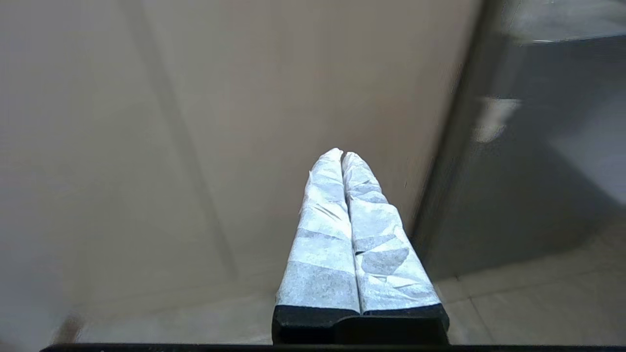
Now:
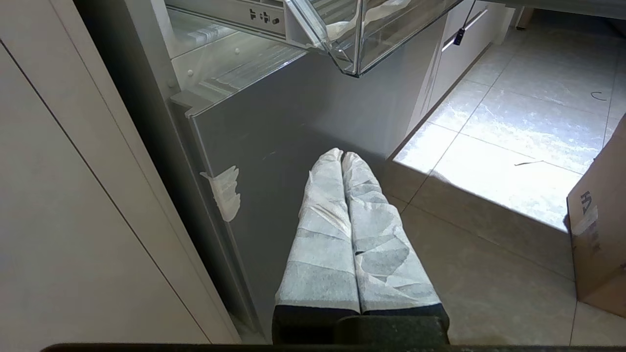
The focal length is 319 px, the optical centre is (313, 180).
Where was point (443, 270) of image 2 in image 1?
[522, 279]
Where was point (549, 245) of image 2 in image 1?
out of view
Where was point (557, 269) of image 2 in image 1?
out of view
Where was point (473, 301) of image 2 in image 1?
[551, 316]
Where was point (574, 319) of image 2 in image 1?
out of view
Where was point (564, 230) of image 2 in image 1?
out of view
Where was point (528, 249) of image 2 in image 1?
out of view
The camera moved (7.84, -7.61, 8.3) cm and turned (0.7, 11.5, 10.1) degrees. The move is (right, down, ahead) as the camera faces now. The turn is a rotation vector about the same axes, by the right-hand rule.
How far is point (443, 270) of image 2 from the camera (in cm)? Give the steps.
Match in image 1: (522, 279)
Lens distortion: small
Without the rotation = (522, 279) rotated by (-0.7, -11.5, -10.1) degrees = (453, 244)
Parallax in y = 244 - 270 = -26 px
Pixels from centre = 244 - 180 = 64 px
Depth = (focal length * move down - pixels from centre * move ahead) / parallax = (319 * (-7.61) - 64 * 8.3) / (-26) = (-2427.59 - 531.2) / (-26) = -2958.79 / (-26) = 113.8 cm
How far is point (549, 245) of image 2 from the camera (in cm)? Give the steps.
Match in image 1: out of view, so can't triangulate
Depth: about 113.8 cm
